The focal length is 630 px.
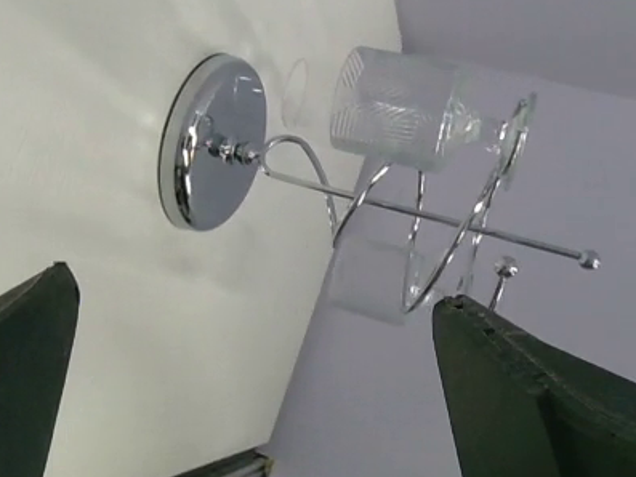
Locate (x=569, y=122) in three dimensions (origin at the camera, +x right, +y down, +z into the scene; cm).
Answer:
(41.0, -19.0, 103.8)

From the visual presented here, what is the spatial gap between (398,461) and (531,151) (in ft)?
1.785

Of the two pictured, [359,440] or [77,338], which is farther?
[359,440]

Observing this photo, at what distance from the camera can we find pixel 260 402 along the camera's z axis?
0.890 m

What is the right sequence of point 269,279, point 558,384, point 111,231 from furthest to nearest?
point 269,279 → point 111,231 → point 558,384

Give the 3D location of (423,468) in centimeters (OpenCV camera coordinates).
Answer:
(16.2, 35.5, 97.9)

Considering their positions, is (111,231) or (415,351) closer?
(111,231)

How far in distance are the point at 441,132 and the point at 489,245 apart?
0.684 metres

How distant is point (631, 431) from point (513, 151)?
312mm

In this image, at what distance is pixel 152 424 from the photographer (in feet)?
1.885

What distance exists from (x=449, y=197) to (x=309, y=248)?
0.956 ft

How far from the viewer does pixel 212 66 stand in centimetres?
47.4

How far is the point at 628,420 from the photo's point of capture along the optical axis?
0.246 ft

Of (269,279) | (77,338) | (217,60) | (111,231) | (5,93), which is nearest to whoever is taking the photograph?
(77,338)

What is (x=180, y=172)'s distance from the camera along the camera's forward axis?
0.462m

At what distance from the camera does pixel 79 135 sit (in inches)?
14.32

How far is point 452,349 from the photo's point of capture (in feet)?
0.442

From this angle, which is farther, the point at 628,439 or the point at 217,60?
the point at 217,60

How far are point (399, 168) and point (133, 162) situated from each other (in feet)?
2.349

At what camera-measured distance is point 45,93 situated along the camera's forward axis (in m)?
0.327

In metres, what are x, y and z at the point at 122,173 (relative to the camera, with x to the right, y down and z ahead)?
(-0.132, -0.044, 0.416)

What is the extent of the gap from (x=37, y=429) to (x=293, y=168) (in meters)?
0.638

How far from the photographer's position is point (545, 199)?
1.023m
